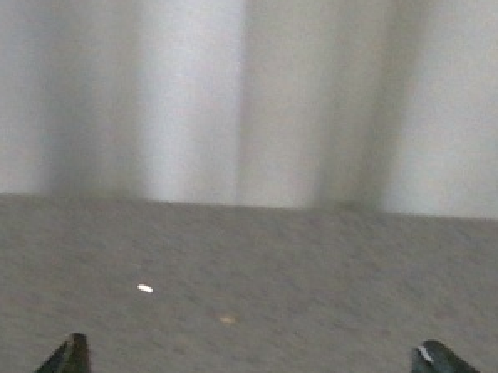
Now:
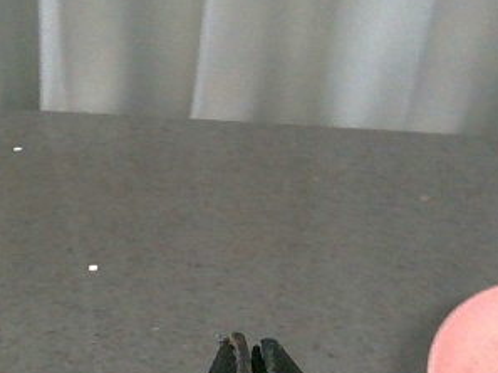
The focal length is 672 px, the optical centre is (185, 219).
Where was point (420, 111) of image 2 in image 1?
[253, 180]
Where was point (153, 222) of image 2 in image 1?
out of view
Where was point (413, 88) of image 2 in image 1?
[236, 153]
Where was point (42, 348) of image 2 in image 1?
out of view
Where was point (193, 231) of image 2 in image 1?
out of view
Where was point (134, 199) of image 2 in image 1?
out of view
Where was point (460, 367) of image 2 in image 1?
out of view
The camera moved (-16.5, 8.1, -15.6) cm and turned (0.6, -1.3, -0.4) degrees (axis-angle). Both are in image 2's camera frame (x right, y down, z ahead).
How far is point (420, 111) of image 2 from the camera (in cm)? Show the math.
Same point in image 1: (253, 180)
Lens distortion: small
Corrected for the turn = (253, 180) rotated by (-0.6, 1.3, 0.4) degrees = (269, 187)
Shift in x = 269 - 420 = -151 px
Pixels from centre = 269 - 185 = 84 px
Depth = (focal length * move right - pixels from centre * move ahead) / shift = (672 * (-16.5) - 84 * (-15.6)) / (-151) = (-11088 - (-1310.4)) / (-151) = -9777.6 / (-151) = 64.8 cm
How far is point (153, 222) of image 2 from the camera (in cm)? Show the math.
Same point in image 1: out of view, so can't triangulate
Estimated depth ≈ 52.8 cm
